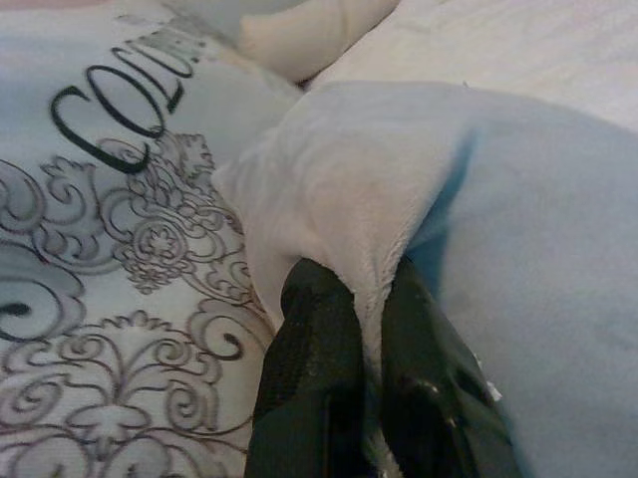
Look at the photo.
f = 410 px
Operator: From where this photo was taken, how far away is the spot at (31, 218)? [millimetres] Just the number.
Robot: 151
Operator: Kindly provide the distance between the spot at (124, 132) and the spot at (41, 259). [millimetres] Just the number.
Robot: 90
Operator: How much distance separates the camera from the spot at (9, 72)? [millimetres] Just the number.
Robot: 187
